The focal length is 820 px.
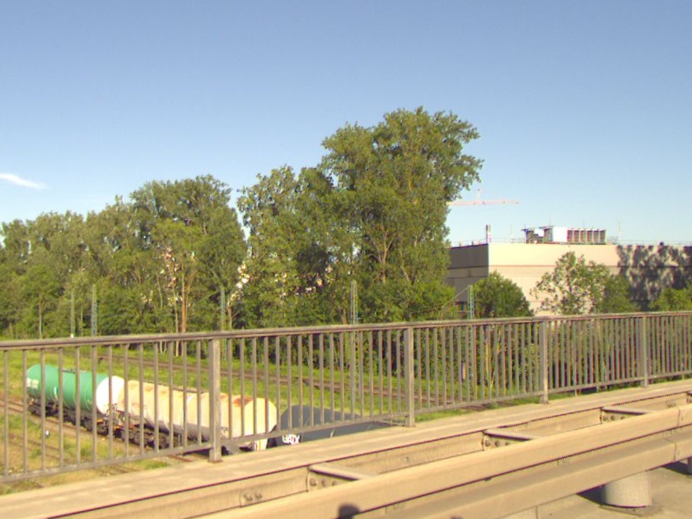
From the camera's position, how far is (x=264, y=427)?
150 ft

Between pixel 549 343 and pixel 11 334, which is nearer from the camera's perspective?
pixel 11 334

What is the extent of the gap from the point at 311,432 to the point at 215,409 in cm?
842

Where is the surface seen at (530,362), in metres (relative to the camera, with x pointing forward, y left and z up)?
(9.75, -2.03, -1.13)

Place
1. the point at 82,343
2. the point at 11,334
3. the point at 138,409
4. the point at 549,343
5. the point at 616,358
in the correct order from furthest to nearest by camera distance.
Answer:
the point at 138,409 → the point at 616,358 → the point at 549,343 → the point at 82,343 → the point at 11,334

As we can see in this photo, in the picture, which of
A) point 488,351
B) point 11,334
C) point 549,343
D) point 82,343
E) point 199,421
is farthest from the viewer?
point 199,421

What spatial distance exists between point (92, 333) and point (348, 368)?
2733mm

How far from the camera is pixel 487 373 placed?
915 cm

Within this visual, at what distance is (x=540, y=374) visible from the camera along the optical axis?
983 cm

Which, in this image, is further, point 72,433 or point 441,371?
point 72,433

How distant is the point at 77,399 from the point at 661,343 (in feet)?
178

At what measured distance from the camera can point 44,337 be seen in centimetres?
516

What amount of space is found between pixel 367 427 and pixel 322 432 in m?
2.87

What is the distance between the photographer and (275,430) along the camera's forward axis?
152ft

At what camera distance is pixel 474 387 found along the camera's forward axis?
891cm

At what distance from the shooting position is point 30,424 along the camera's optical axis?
6071cm

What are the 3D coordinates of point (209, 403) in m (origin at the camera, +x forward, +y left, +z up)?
(47.64, 8.07, -8.19)

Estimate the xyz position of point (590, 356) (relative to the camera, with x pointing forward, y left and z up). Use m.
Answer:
(10.72, -2.93, -1.15)

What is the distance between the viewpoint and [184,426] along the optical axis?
162 ft

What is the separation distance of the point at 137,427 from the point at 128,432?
2.97ft

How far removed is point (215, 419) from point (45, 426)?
1665 centimetres

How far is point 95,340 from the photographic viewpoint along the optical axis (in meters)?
5.48
